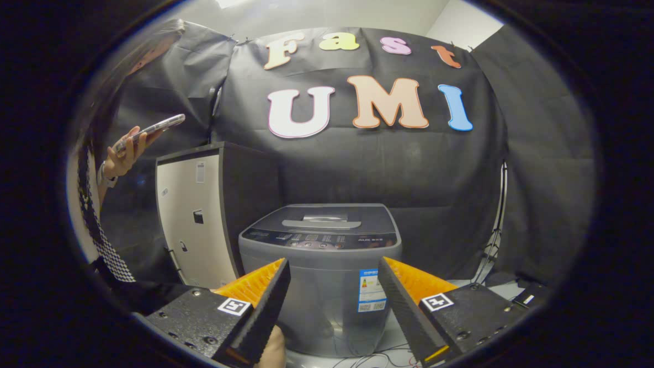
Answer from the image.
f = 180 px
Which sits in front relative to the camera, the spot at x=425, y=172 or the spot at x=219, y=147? spot at x=219, y=147
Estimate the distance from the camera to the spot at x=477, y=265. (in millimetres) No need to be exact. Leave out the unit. 701
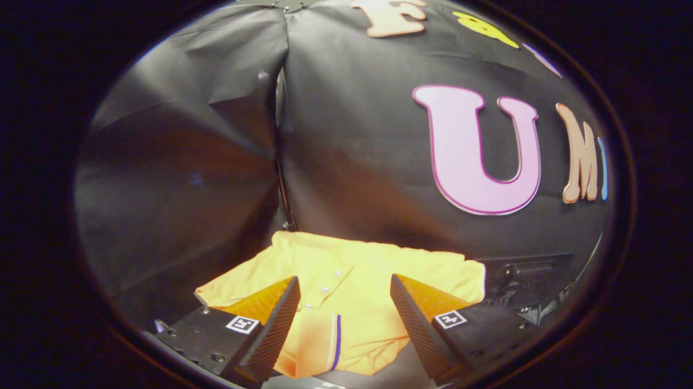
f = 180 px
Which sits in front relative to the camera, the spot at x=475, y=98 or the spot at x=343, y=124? spot at x=475, y=98
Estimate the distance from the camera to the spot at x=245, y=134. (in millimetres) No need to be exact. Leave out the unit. 342
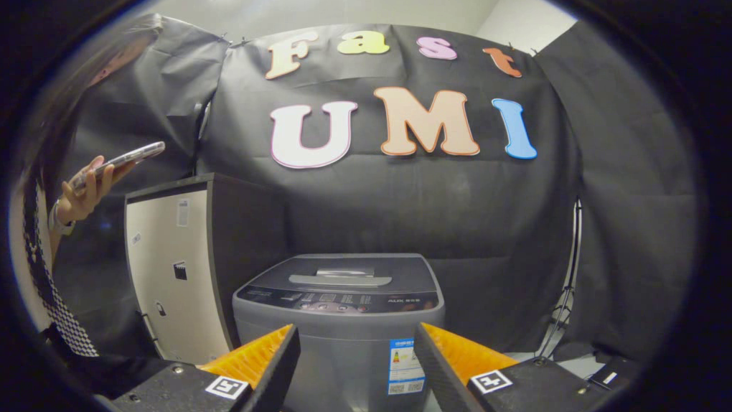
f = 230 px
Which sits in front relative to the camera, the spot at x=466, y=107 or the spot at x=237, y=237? spot at x=237, y=237
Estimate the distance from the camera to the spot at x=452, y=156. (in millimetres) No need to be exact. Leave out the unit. 713
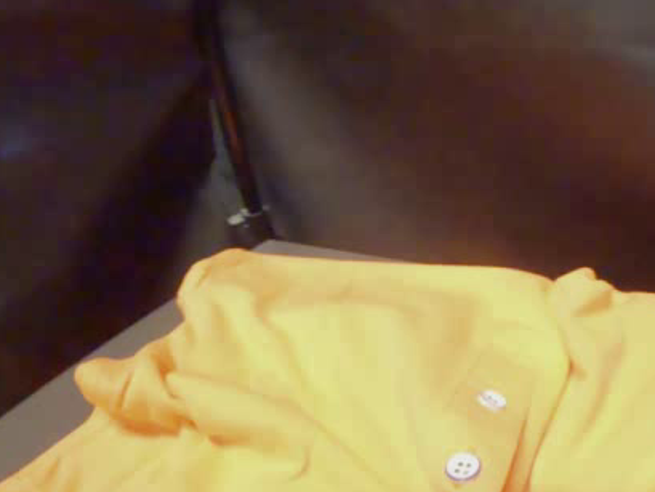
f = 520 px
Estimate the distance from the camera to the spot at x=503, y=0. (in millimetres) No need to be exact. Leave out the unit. 236
